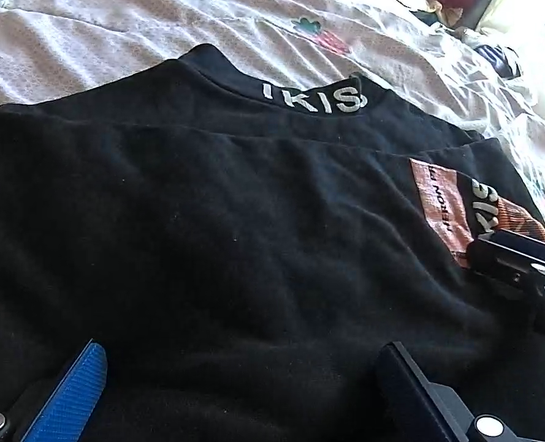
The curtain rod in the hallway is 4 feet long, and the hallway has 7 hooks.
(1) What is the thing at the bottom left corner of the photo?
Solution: It is a gripper finger with a blue ridged pad.
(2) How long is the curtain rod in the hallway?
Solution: The curtain rod is 4 feet long.
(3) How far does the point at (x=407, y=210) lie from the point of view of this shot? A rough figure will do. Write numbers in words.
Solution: Eighteen centimetres
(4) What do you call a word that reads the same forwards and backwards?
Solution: a palindrome
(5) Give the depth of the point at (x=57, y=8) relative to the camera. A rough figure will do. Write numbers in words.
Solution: Twenty-three centimetres
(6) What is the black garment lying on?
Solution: a white patterned sheet
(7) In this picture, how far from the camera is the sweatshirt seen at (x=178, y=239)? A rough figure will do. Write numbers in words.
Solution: Twelve centimetres
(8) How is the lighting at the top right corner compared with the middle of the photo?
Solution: brighter, almost washed out
